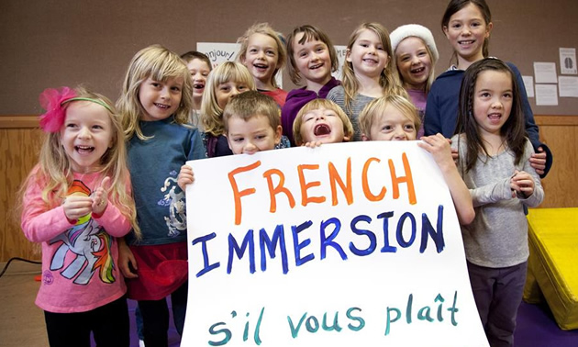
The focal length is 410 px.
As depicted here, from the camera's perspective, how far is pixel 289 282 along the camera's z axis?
3.59ft

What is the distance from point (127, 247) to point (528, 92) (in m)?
3.95

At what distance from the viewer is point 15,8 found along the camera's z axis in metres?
3.09

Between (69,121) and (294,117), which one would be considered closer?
(69,121)

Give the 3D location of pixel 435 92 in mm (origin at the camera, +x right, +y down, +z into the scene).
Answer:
(587, -326, 1634)

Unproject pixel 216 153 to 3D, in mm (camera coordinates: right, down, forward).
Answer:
(-275, -74, 1534)

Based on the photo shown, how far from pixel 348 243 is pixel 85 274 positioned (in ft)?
2.44

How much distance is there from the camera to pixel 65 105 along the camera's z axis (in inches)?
46.5

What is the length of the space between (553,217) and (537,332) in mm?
695

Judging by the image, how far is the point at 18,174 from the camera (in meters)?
3.11

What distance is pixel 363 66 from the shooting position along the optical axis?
165 centimetres

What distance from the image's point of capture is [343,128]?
1474 millimetres

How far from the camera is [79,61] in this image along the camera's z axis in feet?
10.5

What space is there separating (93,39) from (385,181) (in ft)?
9.60

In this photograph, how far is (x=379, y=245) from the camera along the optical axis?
1138mm

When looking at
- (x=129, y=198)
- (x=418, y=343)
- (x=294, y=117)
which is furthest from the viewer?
(x=294, y=117)

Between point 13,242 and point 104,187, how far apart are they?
2.51 m

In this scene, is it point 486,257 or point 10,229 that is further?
point 10,229

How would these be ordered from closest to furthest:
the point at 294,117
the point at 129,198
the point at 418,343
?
the point at 418,343
the point at 129,198
the point at 294,117

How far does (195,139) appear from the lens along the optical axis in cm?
137

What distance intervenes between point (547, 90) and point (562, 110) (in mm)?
256

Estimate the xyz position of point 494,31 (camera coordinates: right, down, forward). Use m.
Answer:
(1.93, -1.33, 3.81)

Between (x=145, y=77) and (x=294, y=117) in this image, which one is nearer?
(x=145, y=77)
